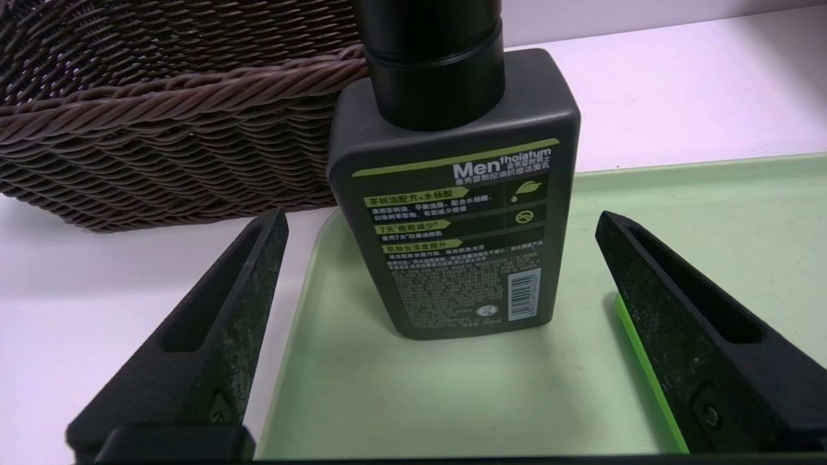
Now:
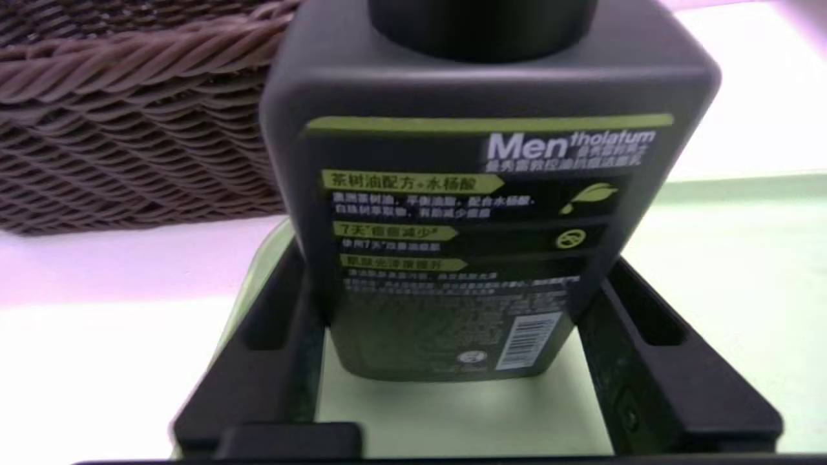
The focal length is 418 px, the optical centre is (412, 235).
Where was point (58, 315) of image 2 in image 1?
[146, 294]
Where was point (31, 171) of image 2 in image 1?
[130, 175]
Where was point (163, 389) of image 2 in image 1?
hidden
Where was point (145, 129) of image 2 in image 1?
[235, 138]
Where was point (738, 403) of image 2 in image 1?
on the gripper
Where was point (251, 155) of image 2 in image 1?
[314, 157]
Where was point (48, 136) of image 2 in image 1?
[157, 146]
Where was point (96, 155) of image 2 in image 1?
[187, 161]
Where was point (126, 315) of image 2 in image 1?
hidden
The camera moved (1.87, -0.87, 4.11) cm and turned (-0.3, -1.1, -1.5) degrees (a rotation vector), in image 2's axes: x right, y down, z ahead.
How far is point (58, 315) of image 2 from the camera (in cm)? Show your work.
Match in image 1: (146, 294)
Lens distortion: small
With the camera's turn undone = (146, 294) rotated by (0.3, 1.1, 1.5) degrees = (156, 284)
Shift in x = 156 − 58 = 98 px
Pixels from centre = 156 − 412 = -256 px
Depth = (focal length × move right − pixels from centre × move ahead) / shift = (418 × 1.87 − (-256) × 4.11) / 98 = (781.66 − (-1052.16)) / 98 = 1833.82 / 98 = 18.7 cm
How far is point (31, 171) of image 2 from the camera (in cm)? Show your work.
Match in image 1: (130, 175)
Lens distortion: small
With the camera's turn undone = (130, 175) rotated by (0.3, 1.1, 1.5) degrees = (143, 166)
Shift in x = 143 − 31 = 112 px
Pixels from centre = 143 − 412 = -269 px
Depth = (focal length × move right − pixels from centre × move ahead) / shift = (418 × 1.87 − (-269) × 4.11) / 112 = (781.66 − (-1105.59)) / 112 = 1887.25 / 112 = 16.9 cm
